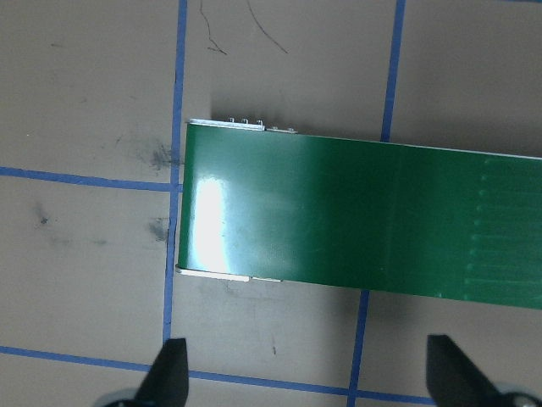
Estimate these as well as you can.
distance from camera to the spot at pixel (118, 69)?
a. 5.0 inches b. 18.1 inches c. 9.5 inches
b. 18.1 inches
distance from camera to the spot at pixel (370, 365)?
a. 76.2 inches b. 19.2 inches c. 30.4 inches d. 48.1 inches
b. 19.2 inches
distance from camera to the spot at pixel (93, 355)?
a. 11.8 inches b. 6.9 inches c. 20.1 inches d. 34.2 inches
c. 20.1 inches
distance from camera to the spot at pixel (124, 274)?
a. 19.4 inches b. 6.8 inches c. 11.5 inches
a. 19.4 inches
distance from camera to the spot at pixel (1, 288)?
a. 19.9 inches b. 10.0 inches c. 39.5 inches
a. 19.9 inches
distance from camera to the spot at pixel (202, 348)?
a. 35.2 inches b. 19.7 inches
b. 19.7 inches
